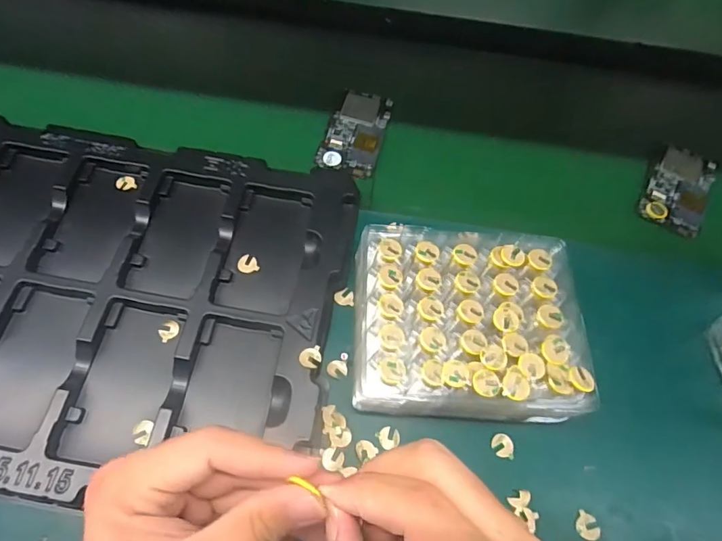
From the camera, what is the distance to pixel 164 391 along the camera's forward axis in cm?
36.9

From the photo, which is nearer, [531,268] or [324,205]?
[531,268]

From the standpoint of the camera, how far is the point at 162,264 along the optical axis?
16.54 inches

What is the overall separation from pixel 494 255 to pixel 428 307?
0.080 meters

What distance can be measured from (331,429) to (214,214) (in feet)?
0.763

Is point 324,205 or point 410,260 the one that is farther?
point 324,205

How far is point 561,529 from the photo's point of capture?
0.366m

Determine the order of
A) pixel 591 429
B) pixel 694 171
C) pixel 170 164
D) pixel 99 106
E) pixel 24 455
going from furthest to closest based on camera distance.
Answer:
pixel 99 106 → pixel 694 171 → pixel 170 164 → pixel 591 429 → pixel 24 455

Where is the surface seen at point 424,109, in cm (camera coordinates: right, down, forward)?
(10.6, -27.4, 80.4)

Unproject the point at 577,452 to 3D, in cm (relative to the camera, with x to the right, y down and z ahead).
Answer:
(17.6, 14.9, 39.6)

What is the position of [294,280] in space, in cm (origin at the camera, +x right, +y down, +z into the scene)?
(-6.2, 0.9, 42.3)

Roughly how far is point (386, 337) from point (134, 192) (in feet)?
0.968

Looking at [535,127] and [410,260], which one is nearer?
[410,260]

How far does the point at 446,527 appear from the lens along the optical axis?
17.7cm

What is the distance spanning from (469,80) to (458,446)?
0.606 m

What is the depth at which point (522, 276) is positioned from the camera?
39.4 cm

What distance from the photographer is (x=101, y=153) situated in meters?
0.466

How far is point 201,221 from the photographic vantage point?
1.462ft

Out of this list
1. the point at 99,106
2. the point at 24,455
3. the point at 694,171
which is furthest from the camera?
the point at 99,106

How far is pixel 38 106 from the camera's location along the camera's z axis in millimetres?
589

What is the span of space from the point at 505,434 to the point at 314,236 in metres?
0.240

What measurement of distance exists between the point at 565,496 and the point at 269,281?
29.8 cm

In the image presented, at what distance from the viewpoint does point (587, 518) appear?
372 mm
